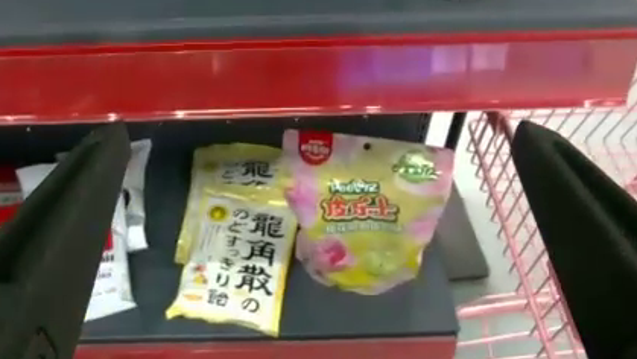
Can you see whether point x=47, y=213 or point x=522, y=73 is farther from the camera?
A) point x=47, y=213 B) point x=522, y=73
-> B)
Check the photo: how much farther is point x=60, y=54 than point x=73, y=163?
A) 22 centimeters B) 13 centimeters
-> B)
Is point x=216, y=286 more remote from the camera than point x=288, y=15?
A) No B) Yes
-> B)
Let me know the depth of point x=240, y=90.
A) 39 centimeters B) 10 centimeters C) 15 centimeters D) 24 centimeters
-> D)
how far is point x=288, y=15 from point x=240, y=90 in real life
A) 4 centimeters B) 2 centimeters
-> A)
